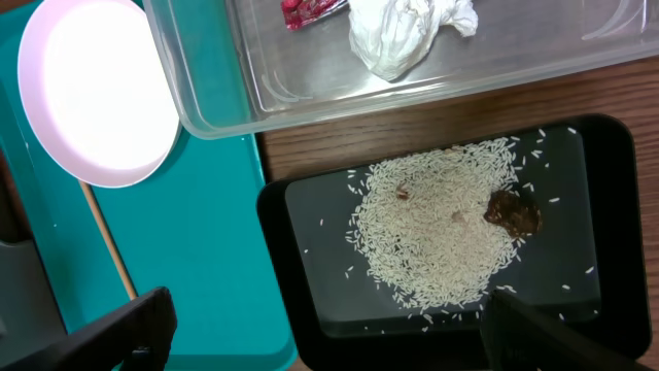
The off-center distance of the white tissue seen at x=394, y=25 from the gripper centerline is 1.7 inches to the right.
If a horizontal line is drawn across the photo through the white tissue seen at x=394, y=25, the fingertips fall below it.
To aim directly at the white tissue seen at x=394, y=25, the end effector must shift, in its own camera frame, up.
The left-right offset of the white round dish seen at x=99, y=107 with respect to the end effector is 9.3 inches to the left.
